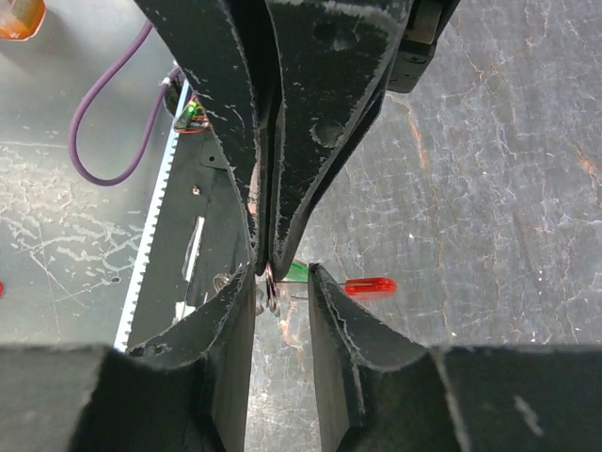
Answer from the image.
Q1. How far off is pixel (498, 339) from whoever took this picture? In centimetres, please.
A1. Approximately 40.1 centimeters.

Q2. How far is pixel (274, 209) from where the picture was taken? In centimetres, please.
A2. Roughly 13.0 centimeters.

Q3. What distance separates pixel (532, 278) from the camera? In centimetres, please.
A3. 41.3 centimeters, roughly.

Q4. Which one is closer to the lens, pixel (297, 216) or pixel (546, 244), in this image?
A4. Pixel (297, 216) is closest.

